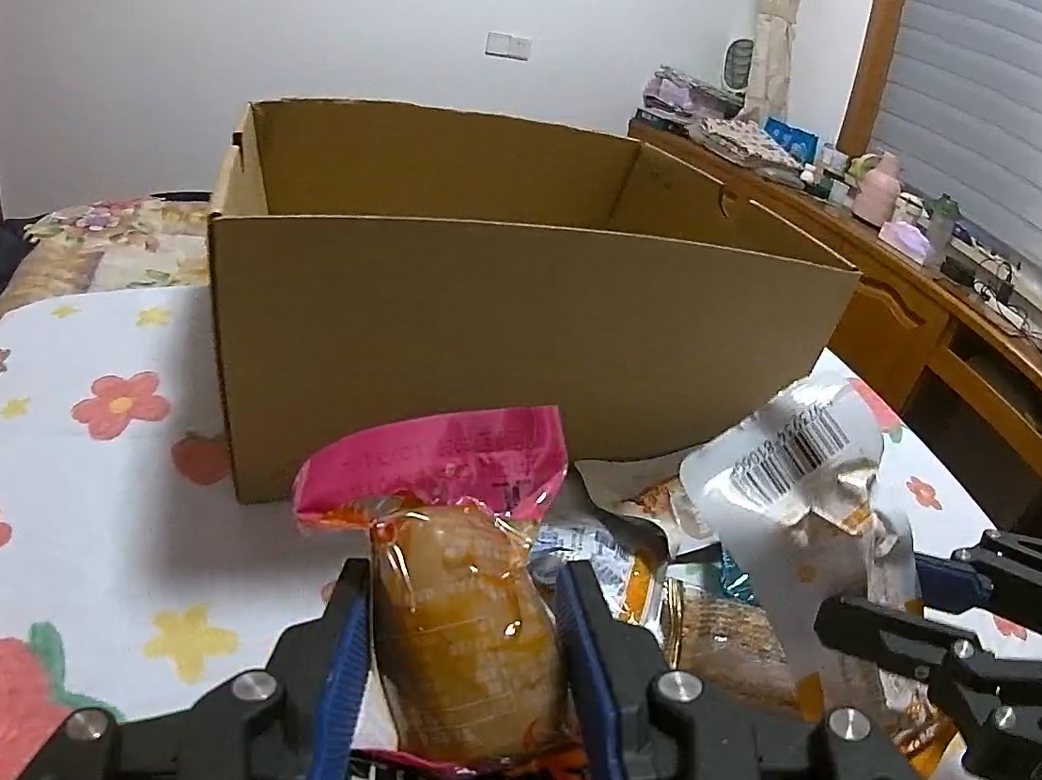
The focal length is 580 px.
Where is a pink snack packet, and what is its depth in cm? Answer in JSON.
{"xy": [501, 460], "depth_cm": 12.4}
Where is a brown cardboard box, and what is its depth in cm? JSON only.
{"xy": [407, 261], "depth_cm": 17.0}
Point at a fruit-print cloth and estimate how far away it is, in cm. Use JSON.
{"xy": [67, 549], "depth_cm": 18.3}
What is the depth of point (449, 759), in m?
0.089
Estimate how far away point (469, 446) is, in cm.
12.4
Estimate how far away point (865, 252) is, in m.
1.185
